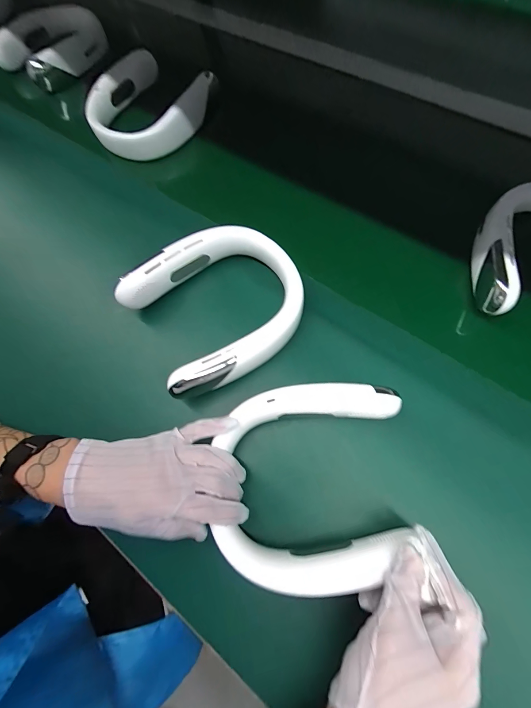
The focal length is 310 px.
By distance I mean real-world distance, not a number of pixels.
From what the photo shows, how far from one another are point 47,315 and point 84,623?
0.846 m

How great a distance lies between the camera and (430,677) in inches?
8.17

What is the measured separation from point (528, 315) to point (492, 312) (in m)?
0.106

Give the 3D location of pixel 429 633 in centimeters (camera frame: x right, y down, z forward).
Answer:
(12.1, 20.7, 22.7)

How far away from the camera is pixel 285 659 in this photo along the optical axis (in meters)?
0.283

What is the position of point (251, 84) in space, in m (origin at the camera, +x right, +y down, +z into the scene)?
(-0.027, -0.527, 0.599)

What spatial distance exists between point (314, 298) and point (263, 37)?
700 mm

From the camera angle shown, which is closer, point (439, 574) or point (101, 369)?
point (439, 574)

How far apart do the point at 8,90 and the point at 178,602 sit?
1042 millimetres

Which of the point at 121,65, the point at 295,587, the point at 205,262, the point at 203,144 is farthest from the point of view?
the point at 121,65

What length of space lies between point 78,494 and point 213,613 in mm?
178

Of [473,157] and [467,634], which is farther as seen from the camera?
[473,157]

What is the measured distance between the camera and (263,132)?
2.493 ft

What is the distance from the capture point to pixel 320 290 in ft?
1.382

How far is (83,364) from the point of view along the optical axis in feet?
3.247

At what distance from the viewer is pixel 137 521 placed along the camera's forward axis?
0.902 feet

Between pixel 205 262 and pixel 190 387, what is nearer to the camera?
pixel 190 387

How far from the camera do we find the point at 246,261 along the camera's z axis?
1.458ft

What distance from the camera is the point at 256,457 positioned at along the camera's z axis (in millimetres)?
357

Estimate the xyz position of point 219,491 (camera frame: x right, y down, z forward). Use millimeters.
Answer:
(-43, 130, 290)

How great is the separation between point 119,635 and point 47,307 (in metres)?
0.850

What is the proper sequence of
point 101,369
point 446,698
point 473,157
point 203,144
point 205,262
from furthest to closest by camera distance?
point 101,369 → point 473,157 → point 203,144 → point 205,262 → point 446,698

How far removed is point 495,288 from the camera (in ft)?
1.164
